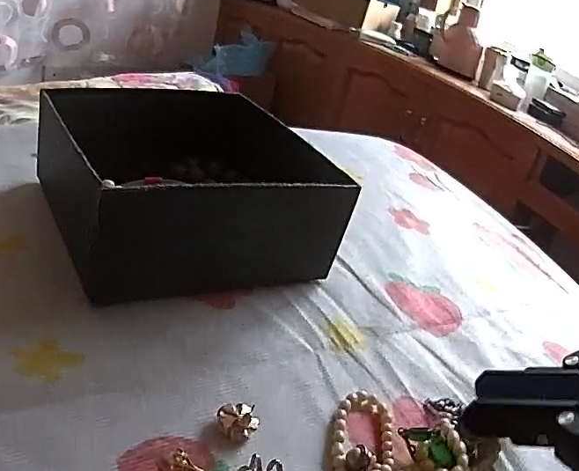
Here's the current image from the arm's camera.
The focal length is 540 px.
> how much further is the cluttered wooden cabinet at (428, 91) than the surface at (338, 187) from the cam
A rough figure will do.
1.29 meters
> distance camera the open black box at (194, 191)
A rough figure will do.
0.21 meters
> Guess how far the surface at (560, 114) is from the lens. A rough figure will do.
1.54 meters
> Need depth of the surface at (209, 400) from the camera. A rough figure will do.
0.19 meters
> From the camera's viewpoint, is the surface at (35, 225) closer in than the surface at (464, 4)? Answer yes or no.
yes
